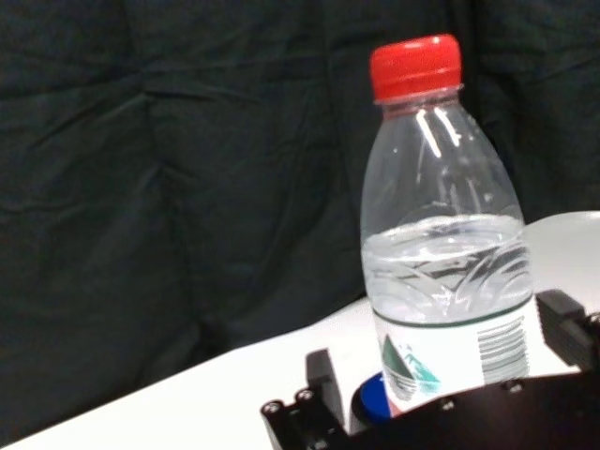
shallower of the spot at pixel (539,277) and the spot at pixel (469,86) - the spot at pixel (539,277)
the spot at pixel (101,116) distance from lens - 454 millimeters
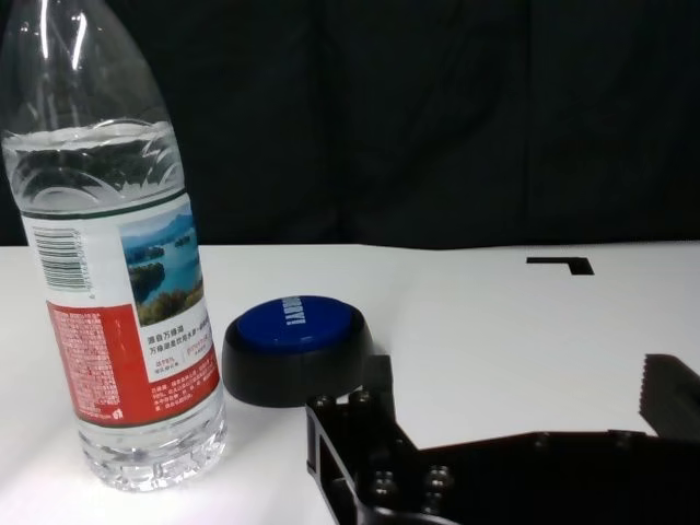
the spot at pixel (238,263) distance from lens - 587 millimeters
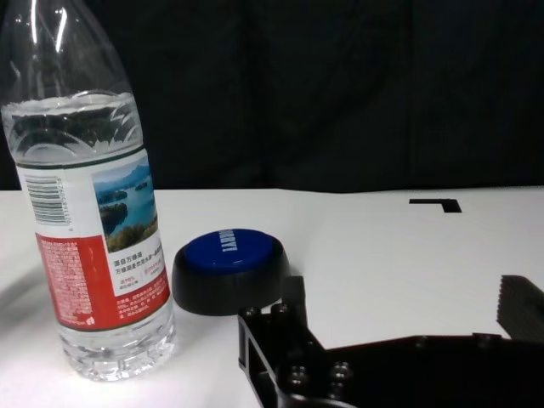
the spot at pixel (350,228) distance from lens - 479 millimeters
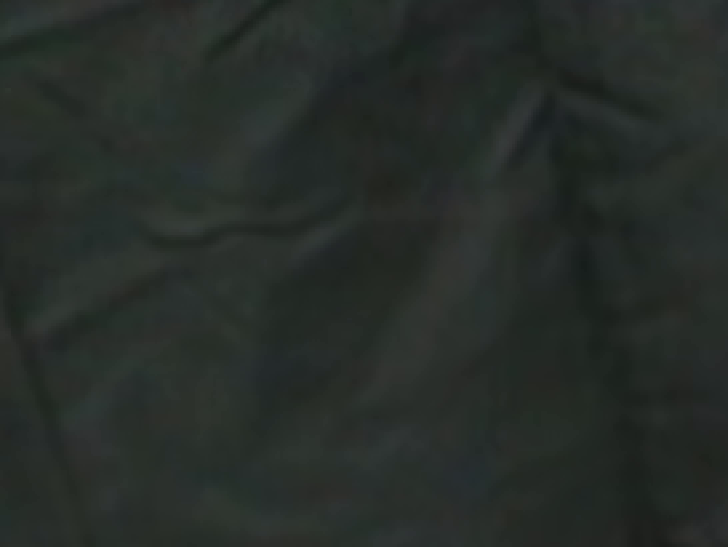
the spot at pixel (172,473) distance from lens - 439 millimeters
